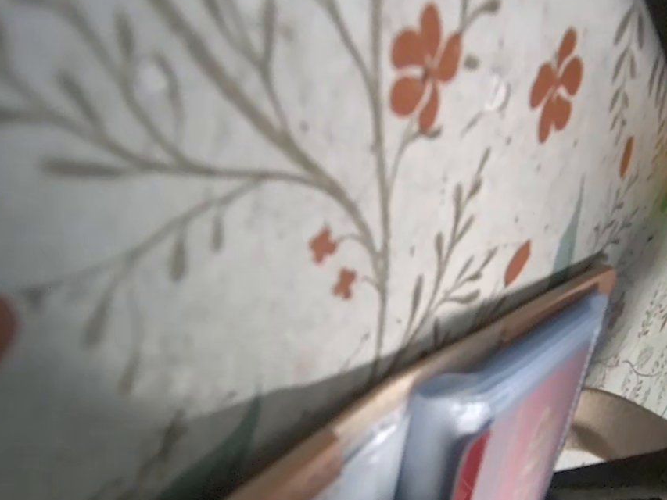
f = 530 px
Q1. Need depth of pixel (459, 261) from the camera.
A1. 8.1 centimeters

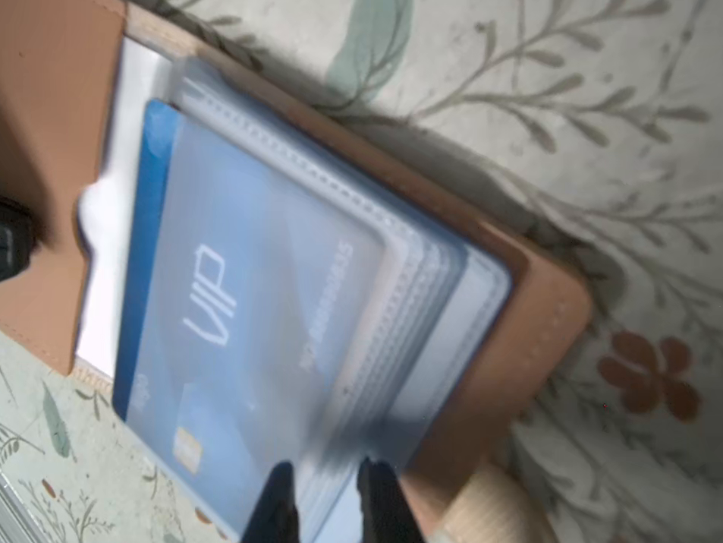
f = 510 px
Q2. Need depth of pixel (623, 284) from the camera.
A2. 8.0 centimeters

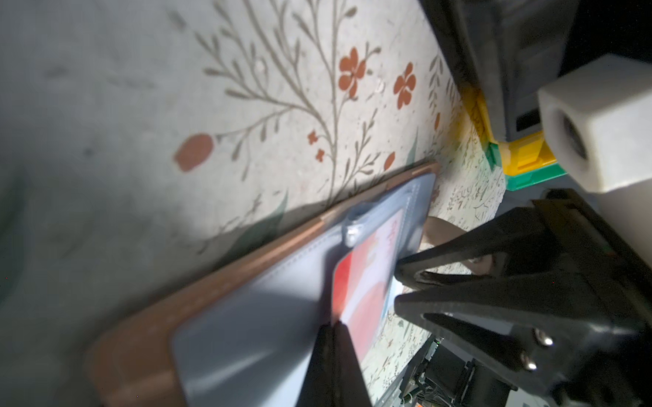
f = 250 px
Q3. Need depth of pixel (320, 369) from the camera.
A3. 7.2 centimeters

